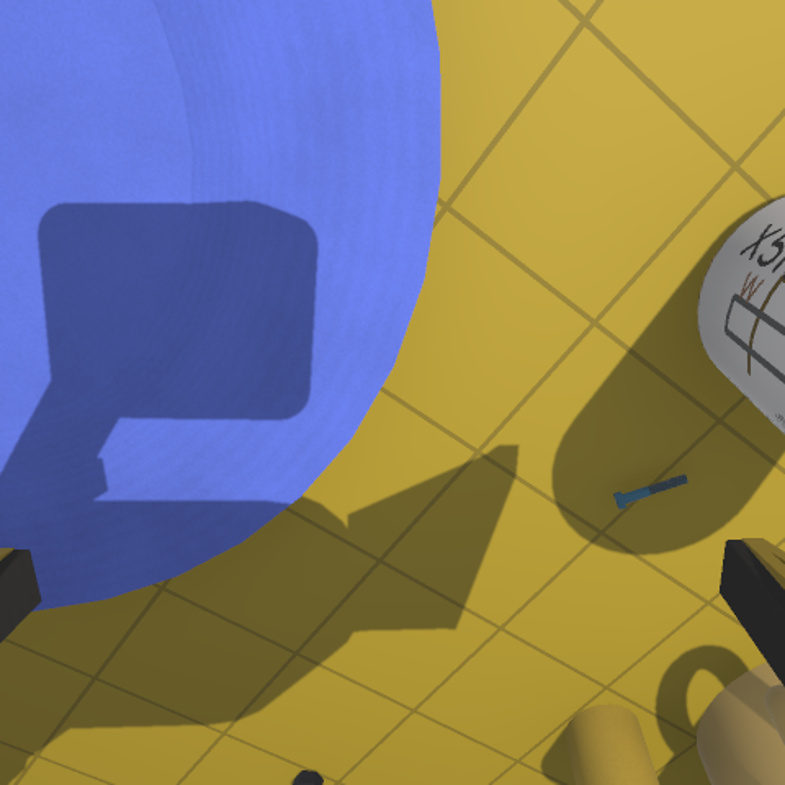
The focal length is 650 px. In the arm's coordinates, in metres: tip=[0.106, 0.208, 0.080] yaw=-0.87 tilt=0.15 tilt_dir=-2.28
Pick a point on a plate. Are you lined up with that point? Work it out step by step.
Plate: pixel (74, 275)
Spot straight below the gripper: (400, 350)
Gap right in the picture ≈ -0.076 m
Gap up in the picture ≈ 0.023 m
Picture right, in the arm's axes = (cos(yaw), sin(yaw)) = (cos(-0.87), sin(-0.87)) = (0.645, -0.764)
Picture up, in the arm's axes = (-sin(yaw), cos(yaw)) = (0.764, 0.645)
Move = gap right × picture right + gap up × picture up = -0.076 × (0.645, -0.764) + 0.023 × (0.764, 0.645) = (-0.031, 0.073) m
Target = tip + move = (0.106, 0.208) + (-0.031, 0.073) = (0.075, 0.281) m
Length of the move = √((-0.031)² + 0.073²) = 0.079 m
Lined up (within 0.02 m)? 0.079 ≥ 0.02, so no
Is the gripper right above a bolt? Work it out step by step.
Bolt: pixel (648, 491)
Spot straight below the gripper: (400, 350)
Gap right in the picture ≈ 0.070 m
Gap up in the picture ≈ -0.044 m
Picture right, in the arm's axes = (cos(yaw), sin(yaw)) = (cos(-0.87), sin(-0.87)) = (0.645, -0.764)
Picture up, in the arm's axes = (-sin(yaw), cos(yaw)) = (0.764, 0.645)
Move = gap right × picture right + gap up × picture up = 0.070 × (0.645, -0.764) + (-0.044) × (0.764, 0.645) = (0.012, -0.082) m
Target = tip + move = (0.106, 0.208) + (0.012, -0.082) = (0.118, 0.126) m
Length of the move = √(0.012² + (-0.082)²) = 0.083 m
Lined up (within 0.02 m)? 0.083 ≥ 0.02, so no
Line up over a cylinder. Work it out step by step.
Cylinder: pixel (609, 748)
Spot straight below the gripper: (400, 350)
Gap right in the picture ≈ 0.064 m
Gap up in the picture ≈ -0.139 m
Picture right, in the arm's axes = (cos(yaw), sin(yaw)) = (cos(-0.87), sin(-0.87)) = (0.645, -0.764)
Picture up, in the arm's axes = (-sin(yaw), cos(yaw)) = (0.764, 0.645)
Move = gap right × picture right + gap up × picture up = 0.064 × (0.645, -0.764) + (-0.139) × (0.764, 0.645) = (-0.065, -0.139) m
Target = tip + move = (0.106, 0.208) + (-0.065, -0.139) = (0.041, 0.069) m
Length of the move = √((-0.065)² + (-0.139)²) = 0.153 m
Lined up before the move (within 0.02 m)? 0.153 ≥ 0.02, so no
